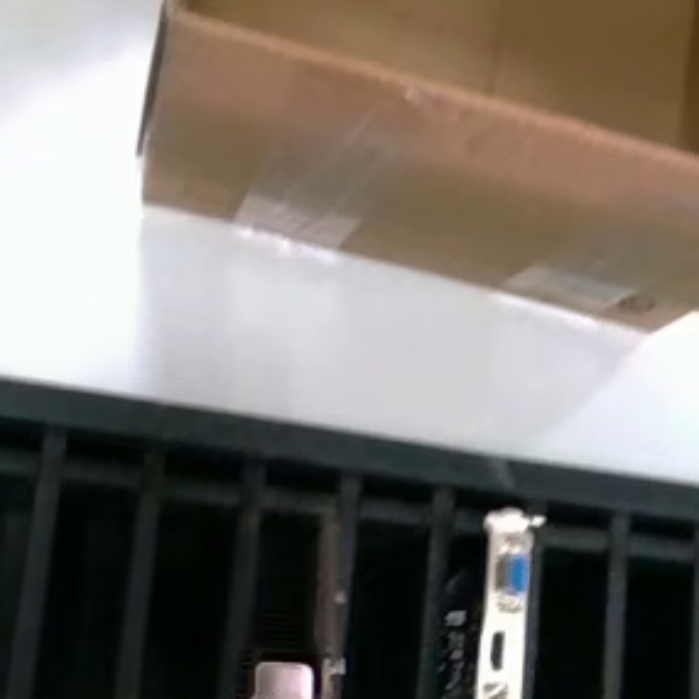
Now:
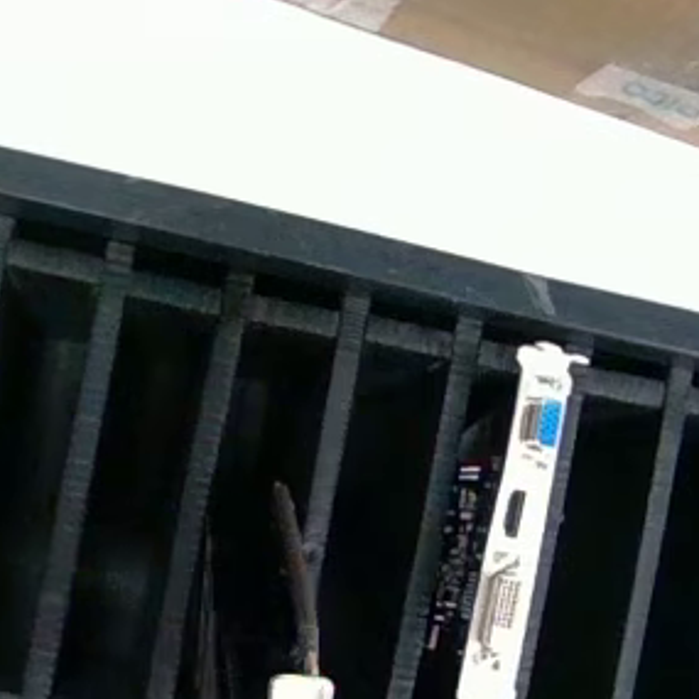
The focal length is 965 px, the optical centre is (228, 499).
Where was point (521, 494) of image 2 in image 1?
[501, 634]
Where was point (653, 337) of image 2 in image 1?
[595, 497]
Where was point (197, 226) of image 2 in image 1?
[219, 437]
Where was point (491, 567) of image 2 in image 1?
[483, 697]
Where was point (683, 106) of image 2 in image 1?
[595, 292]
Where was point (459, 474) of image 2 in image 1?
[447, 620]
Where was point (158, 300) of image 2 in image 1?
[188, 498]
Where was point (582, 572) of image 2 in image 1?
[559, 695]
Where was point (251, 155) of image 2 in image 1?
[240, 356]
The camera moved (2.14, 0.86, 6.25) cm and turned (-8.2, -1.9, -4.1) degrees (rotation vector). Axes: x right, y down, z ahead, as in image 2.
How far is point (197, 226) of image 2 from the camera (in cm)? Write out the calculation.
In image 1: (219, 437)
Lens distortion: small
Without the rotation = (219, 437) rotated by (8.2, 1.9, 4.1) degrees = (261, 297)
Disparity in y = 297 - 226 = 71 px
Pixels from centre = 297 - 499 = -202 px
Depth = (focal length · move down - pixels from centre · move ahead) / disparity = (965 · 0.86 - (-202) · 6.25) / 71 = (829.9 - (-1262.5)) / 71 = 2092.4 / 71 = 29.5 cm
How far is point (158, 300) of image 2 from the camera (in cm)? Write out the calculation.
In image 1: (188, 498)
Lens distortion: small
Without the rotation = (188, 498) rotated by (8.2, 1.9, 4.1) degrees = (225, 357)
Disparity in x = 225 - 158 = 67 px
Pixels from centre = 225 - 228 = -3 px
Depth = (focal length · move right - pixels from centre · move ahead) / disparity = (965 · 2.14 - (-3) · 6.25) / 67 = (2065.1 - (-18.75)) / 67 = 2083.85 / 67 = 31.1 cm
